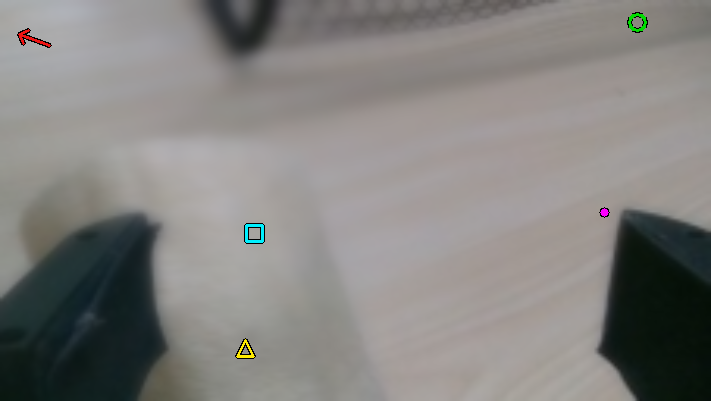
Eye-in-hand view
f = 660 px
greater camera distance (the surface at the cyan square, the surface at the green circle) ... the surface at the green circle
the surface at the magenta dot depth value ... 27.2 cm
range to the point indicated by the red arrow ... 20.8 cm
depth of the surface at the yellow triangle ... 12.0 cm
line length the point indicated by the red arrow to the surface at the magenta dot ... 22.8 cm
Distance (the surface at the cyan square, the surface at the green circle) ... 31.0 cm
